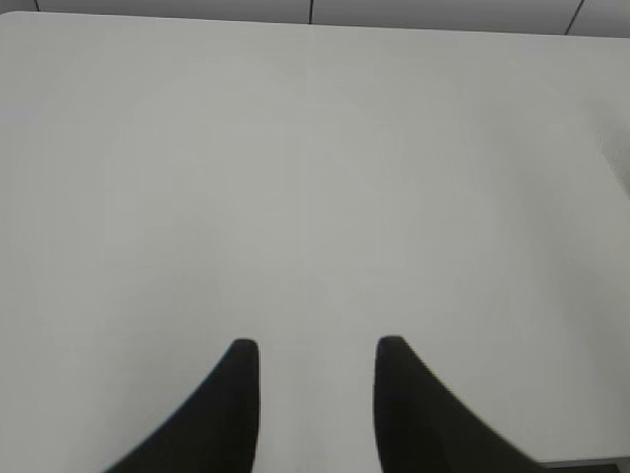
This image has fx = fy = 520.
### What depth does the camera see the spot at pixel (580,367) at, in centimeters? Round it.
37 cm

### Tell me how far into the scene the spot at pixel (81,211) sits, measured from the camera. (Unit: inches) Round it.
17 in

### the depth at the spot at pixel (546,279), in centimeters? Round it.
42 cm

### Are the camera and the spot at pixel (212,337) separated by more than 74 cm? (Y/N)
N

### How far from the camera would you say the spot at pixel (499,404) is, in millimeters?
350 mm

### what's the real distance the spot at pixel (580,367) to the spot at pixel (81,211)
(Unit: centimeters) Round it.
40 cm

